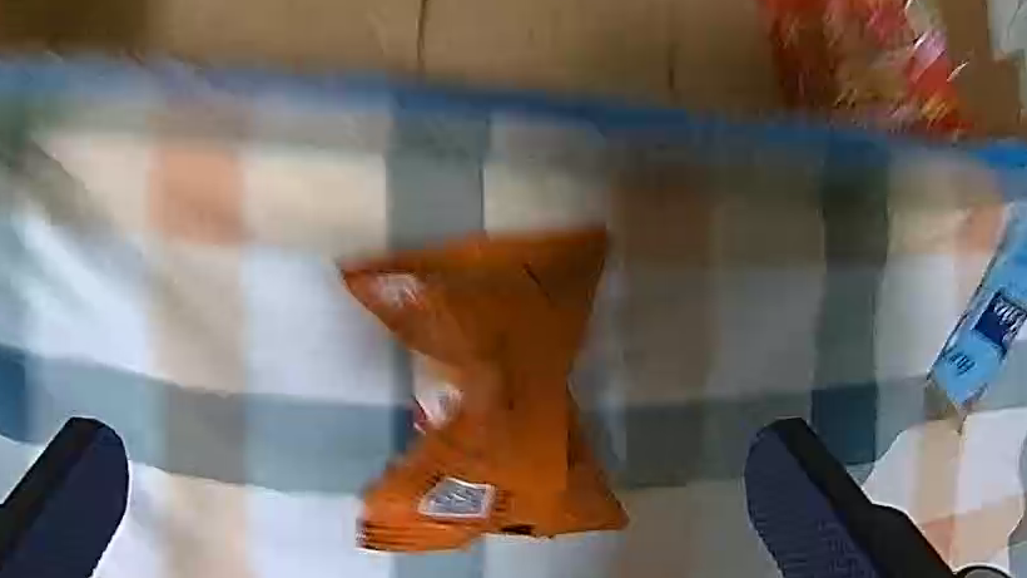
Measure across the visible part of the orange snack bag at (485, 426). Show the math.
True size ≈ 8.3 cm
Endpoints: (472, 237), (493, 531)
Apparent size = √((493 − 472)² + (531 − 237)²) = 295 px
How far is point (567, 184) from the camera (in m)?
0.23
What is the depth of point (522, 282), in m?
0.21
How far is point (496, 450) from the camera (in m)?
0.19
